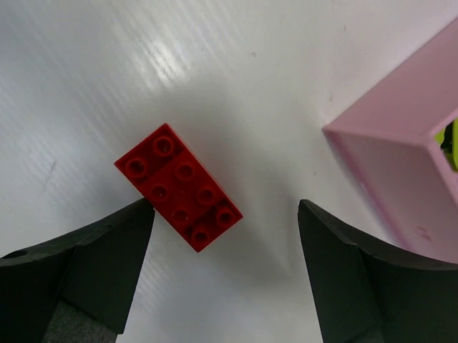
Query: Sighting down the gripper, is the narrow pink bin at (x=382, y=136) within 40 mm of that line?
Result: no
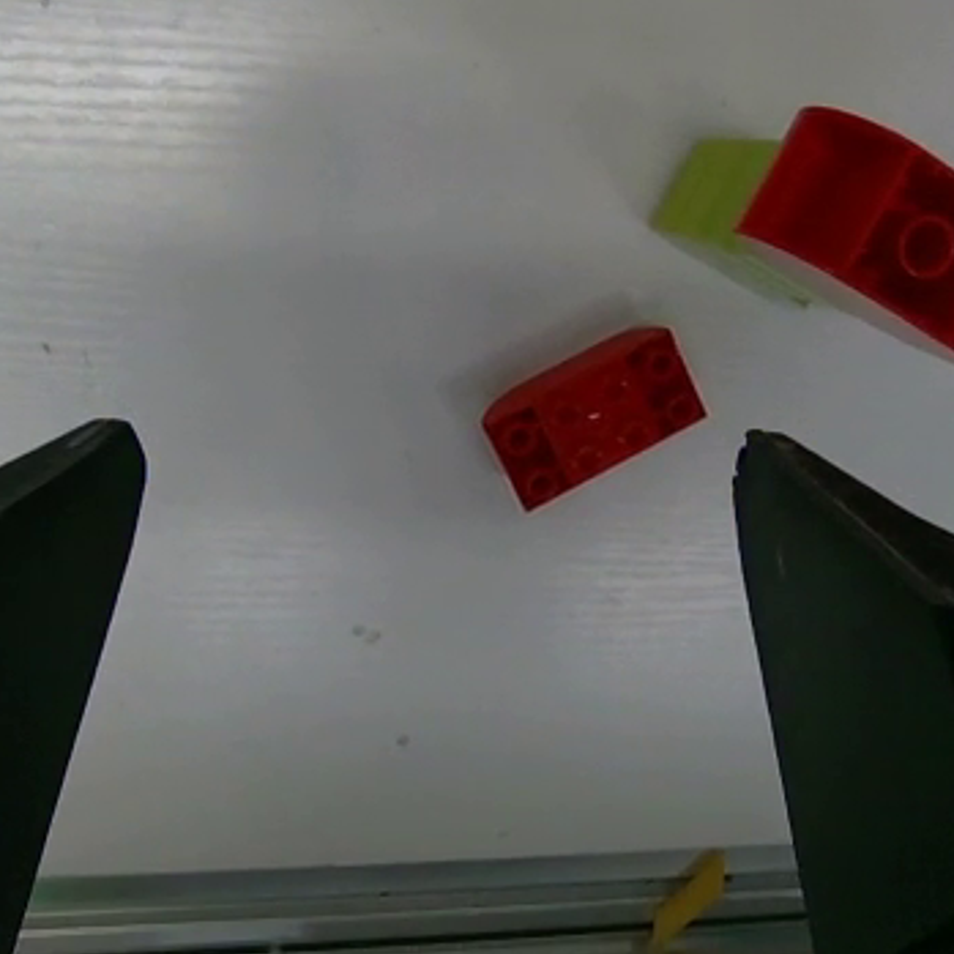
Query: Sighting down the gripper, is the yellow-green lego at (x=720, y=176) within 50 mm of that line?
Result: no
